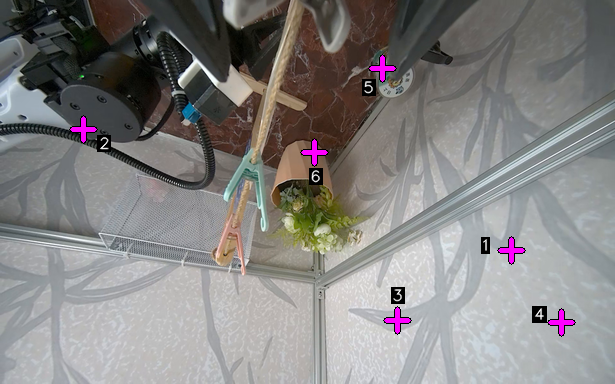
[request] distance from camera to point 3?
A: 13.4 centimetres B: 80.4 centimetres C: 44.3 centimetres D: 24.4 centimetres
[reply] C
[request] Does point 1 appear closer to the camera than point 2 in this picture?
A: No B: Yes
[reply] A
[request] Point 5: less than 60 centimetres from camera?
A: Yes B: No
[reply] A
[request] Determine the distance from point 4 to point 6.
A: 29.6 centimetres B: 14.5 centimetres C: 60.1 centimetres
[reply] C
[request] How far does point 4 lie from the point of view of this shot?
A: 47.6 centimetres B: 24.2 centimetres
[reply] B
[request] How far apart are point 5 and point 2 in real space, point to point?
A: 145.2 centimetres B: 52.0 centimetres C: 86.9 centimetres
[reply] B
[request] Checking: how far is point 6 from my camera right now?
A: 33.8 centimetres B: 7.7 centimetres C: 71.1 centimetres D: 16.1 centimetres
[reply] C
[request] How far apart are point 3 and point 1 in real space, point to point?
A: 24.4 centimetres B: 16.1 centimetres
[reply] A
